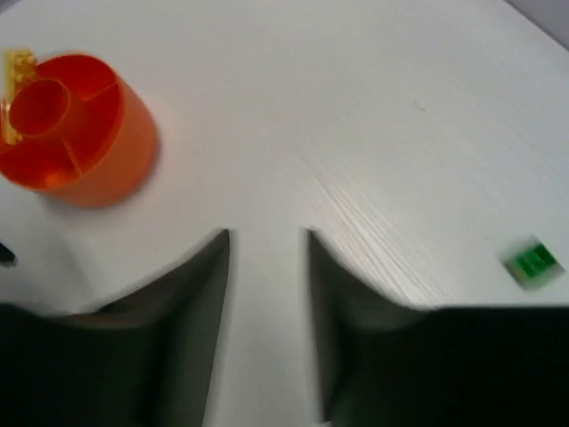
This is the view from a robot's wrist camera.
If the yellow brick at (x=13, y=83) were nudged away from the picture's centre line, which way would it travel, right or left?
Left.

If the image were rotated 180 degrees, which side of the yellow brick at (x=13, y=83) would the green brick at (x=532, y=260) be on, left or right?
Left.

